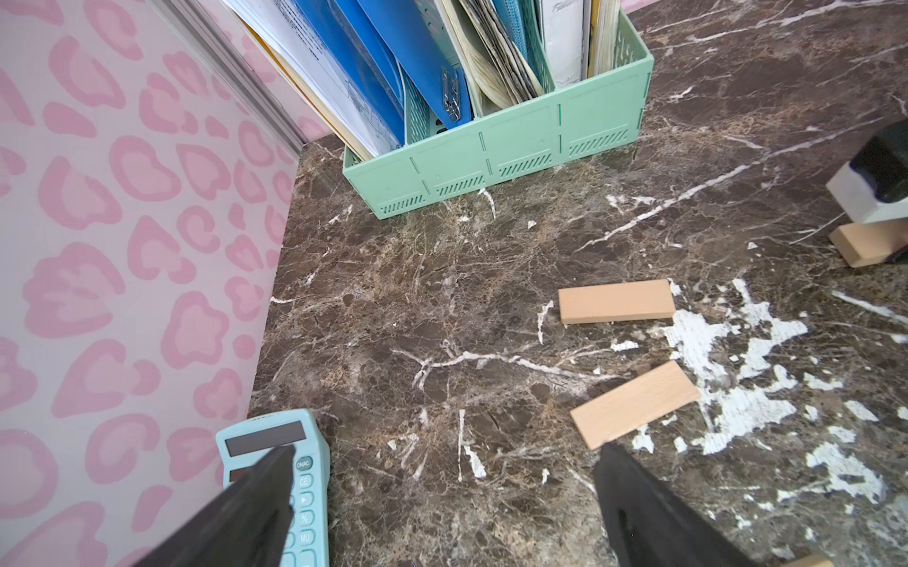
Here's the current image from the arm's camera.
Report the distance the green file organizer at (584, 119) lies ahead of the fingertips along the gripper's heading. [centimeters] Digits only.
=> 30.2
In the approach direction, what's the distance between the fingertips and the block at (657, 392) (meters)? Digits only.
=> 0.120
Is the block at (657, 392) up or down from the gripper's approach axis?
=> down
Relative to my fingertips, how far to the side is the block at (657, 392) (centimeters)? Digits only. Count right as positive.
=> 16.5
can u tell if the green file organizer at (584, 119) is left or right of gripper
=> right
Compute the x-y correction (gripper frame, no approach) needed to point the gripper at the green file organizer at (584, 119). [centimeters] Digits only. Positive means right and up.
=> (14.6, 8.2)
